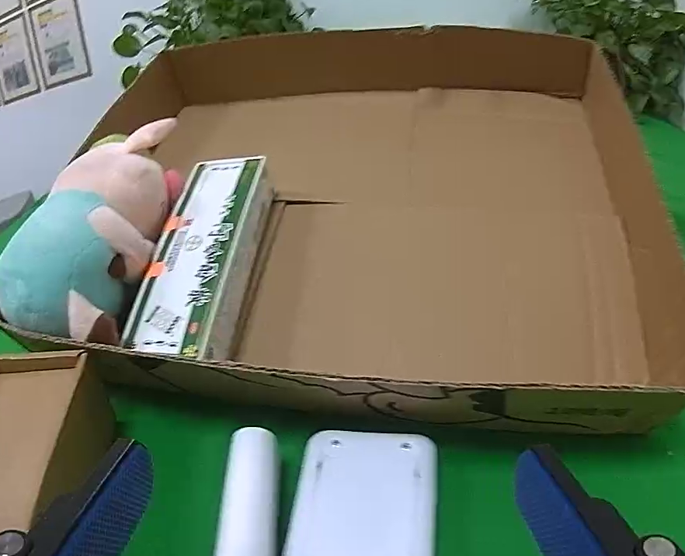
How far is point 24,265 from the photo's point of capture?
0.248 metres

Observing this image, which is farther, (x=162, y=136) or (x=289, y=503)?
(x=162, y=136)

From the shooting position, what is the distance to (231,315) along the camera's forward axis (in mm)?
287

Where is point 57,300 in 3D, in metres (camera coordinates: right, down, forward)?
(-0.169, 0.012, 0.248)

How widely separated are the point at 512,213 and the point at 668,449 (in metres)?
0.193

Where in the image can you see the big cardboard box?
[483,384]

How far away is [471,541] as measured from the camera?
19.4cm

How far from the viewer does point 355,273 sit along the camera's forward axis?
0.309 metres

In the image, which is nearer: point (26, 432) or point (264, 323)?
point (26, 432)

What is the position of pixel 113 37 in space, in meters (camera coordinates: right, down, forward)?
(-0.670, -0.724, 1.171)

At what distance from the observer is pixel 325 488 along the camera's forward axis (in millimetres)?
204

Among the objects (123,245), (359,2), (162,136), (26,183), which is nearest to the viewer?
(123,245)

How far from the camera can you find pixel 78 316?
0.827 ft

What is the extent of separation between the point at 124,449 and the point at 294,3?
48.37 inches

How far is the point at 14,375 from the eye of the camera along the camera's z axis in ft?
0.766

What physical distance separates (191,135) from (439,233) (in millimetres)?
268

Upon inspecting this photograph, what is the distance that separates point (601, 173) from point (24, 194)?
5.957 feet

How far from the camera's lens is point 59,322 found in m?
0.250
